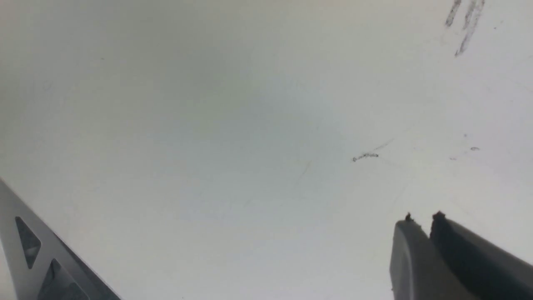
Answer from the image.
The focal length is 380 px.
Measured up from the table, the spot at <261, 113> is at 0 inches.
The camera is 10 inches above the table.
